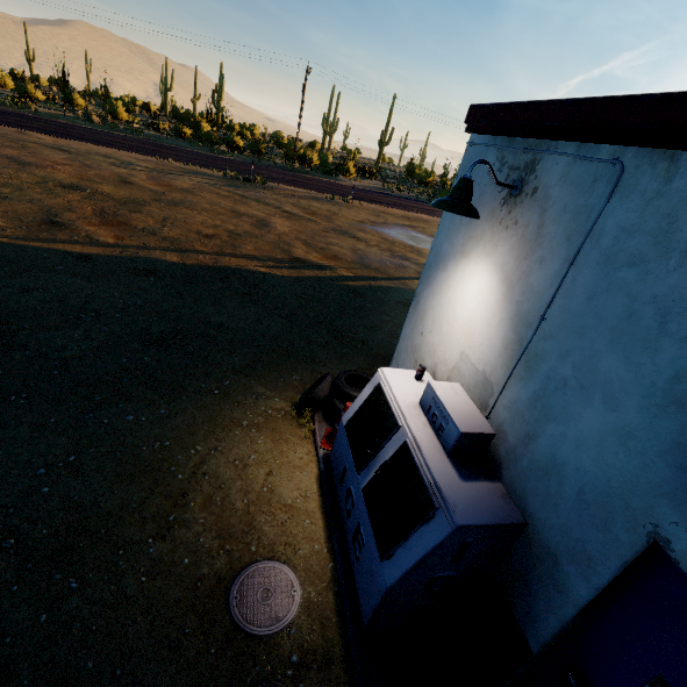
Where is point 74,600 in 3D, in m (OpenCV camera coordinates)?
(-2.30, 2.20, 3.13)

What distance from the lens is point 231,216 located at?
51.5 feet

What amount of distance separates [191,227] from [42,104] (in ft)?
127

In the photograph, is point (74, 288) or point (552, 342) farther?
point (74, 288)

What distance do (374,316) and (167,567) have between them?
24.3 feet

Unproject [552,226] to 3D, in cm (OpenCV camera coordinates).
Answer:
(162, -91, 291)

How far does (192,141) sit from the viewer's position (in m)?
32.7

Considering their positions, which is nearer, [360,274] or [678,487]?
[678,487]

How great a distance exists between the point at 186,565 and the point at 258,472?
49.9 inches

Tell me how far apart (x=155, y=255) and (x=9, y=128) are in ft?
64.7

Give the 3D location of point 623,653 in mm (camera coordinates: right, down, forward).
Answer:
(1618, 1794, 2108)

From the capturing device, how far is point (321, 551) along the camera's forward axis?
3856 millimetres

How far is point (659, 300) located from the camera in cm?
210

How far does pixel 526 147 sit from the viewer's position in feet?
10.8

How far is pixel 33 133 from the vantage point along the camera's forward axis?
21.3 metres

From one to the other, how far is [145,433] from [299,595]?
2.88 metres

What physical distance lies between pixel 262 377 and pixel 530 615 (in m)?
4.92

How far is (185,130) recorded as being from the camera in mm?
35062

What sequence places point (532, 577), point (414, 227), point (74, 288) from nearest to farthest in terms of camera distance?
point (532, 577) → point (74, 288) → point (414, 227)

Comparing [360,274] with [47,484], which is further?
[360,274]

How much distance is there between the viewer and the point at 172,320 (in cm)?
757

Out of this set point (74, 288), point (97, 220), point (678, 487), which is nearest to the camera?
point (678, 487)

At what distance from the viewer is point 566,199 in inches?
111
